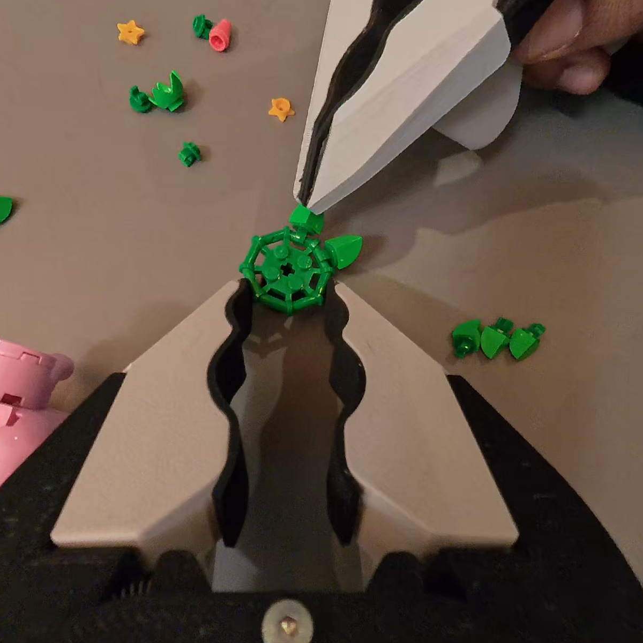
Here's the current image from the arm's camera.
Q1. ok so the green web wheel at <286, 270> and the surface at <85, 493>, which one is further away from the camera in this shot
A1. green web wheel at <286, 270>

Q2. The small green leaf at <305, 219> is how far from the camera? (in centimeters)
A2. 13.8

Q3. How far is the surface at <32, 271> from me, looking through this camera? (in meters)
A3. 0.138

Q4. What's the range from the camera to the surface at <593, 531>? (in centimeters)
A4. 6.7

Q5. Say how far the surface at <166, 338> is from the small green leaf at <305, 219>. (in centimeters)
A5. 6.0

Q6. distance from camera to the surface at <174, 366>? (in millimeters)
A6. 95

